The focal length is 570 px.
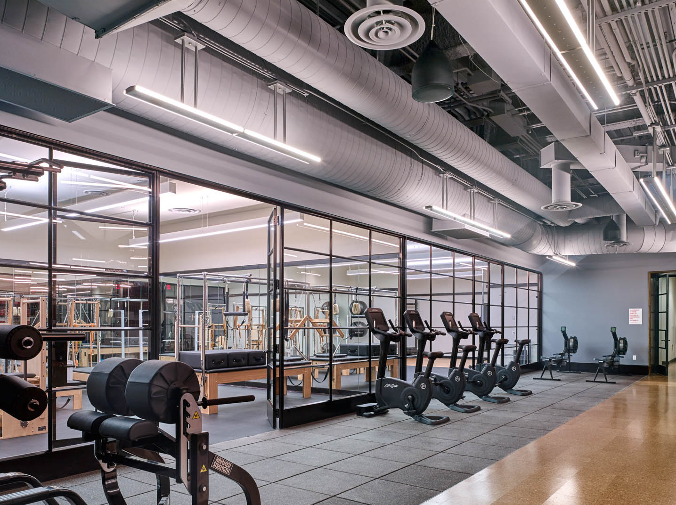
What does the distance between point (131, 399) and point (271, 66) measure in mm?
3796

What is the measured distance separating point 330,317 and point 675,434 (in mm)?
4287

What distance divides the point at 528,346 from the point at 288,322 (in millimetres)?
7864

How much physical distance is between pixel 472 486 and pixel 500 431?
8.03 feet

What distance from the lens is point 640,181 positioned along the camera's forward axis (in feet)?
27.4

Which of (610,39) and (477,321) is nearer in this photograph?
(610,39)

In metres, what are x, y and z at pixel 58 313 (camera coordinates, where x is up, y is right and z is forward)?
(-0.54, -2.48, 5.11)

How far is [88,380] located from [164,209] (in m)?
8.34

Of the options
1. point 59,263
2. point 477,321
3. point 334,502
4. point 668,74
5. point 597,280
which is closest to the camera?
point 334,502

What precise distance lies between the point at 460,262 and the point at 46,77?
10.3 metres

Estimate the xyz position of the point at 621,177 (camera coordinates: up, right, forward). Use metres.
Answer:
(1.03, 3.90, 7.75)

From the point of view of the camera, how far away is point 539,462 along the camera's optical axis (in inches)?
205

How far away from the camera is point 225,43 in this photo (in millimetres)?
5316

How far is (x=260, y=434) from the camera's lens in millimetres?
6509

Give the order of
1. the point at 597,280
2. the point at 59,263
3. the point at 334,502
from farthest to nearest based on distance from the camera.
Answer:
the point at 597,280
the point at 59,263
the point at 334,502

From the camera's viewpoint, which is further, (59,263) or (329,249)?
(329,249)

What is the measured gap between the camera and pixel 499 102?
24.4 feet

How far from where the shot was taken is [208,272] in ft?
36.9

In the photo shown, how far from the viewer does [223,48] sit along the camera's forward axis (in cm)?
471

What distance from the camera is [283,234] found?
7045mm

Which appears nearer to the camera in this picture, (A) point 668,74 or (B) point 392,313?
(A) point 668,74

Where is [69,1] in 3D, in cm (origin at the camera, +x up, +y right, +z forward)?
(131, -140, 301)

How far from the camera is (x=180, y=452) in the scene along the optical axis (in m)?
2.90
